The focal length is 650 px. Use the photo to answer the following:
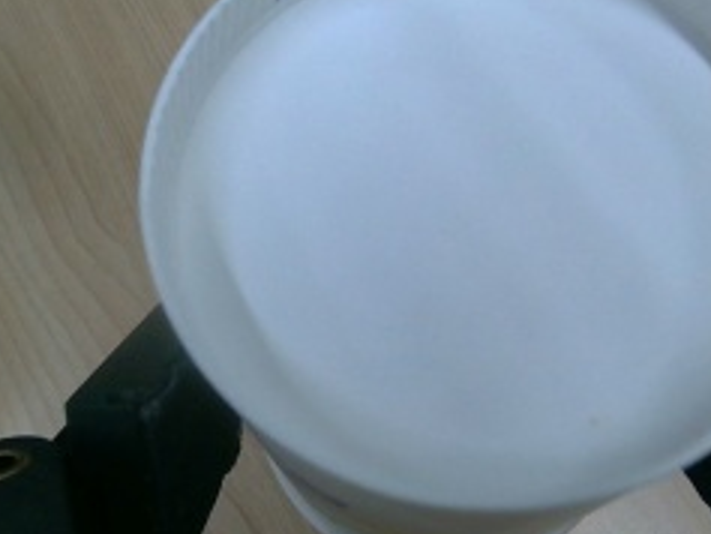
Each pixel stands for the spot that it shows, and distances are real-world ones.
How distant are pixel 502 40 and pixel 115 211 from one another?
0.218 metres

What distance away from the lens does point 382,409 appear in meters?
0.063

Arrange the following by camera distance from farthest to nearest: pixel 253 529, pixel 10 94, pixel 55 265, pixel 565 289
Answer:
pixel 10 94 → pixel 55 265 → pixel 253 529 → pixel 565 289

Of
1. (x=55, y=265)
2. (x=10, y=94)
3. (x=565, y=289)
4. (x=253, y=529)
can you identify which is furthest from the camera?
(x=10, y=94)

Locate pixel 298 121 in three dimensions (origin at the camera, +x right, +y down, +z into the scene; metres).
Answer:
(-0.006, -0.016, 0.074)

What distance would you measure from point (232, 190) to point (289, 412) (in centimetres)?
2.5

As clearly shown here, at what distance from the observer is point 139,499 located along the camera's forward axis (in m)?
0.072

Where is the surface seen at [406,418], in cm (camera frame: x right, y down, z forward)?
(0.5, 1.5, 6.3)

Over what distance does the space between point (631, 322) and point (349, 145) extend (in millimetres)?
36

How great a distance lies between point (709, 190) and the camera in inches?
2.69

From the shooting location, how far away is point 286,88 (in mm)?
75

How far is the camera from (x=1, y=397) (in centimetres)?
24.1

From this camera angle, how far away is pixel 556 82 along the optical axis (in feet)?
0.239

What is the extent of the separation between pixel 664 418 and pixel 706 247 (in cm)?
1.9

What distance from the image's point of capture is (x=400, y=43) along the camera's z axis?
0.249ft

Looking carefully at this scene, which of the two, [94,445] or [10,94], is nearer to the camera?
[94,445]

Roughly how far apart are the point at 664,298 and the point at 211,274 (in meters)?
0.047

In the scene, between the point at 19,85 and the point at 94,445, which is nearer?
the point at 94,445

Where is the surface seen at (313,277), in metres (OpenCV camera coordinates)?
(-0.004, 0.001, 0.069)

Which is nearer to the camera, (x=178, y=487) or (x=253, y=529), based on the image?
(x=178, y=487)

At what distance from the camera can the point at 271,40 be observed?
77mm

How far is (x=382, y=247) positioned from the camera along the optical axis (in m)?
0.070

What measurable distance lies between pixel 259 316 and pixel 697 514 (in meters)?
0.199
